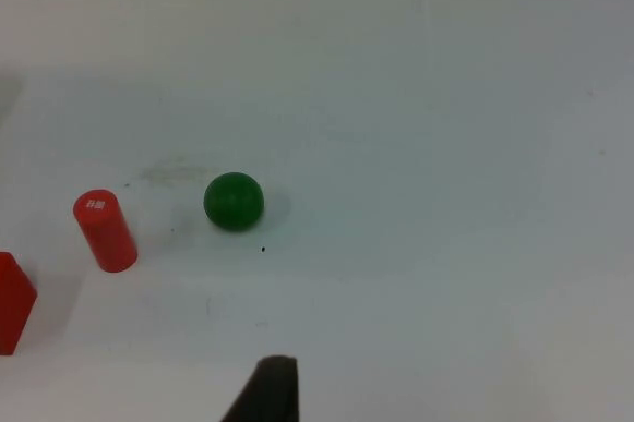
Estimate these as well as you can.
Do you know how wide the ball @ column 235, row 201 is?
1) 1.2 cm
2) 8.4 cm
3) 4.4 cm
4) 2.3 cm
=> 3) 4.4 cm
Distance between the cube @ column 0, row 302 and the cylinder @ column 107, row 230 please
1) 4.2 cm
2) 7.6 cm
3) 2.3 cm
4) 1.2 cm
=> 2) 7.6 cm
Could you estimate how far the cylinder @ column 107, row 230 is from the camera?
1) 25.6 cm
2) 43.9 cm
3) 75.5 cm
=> 2) 43.9 cm
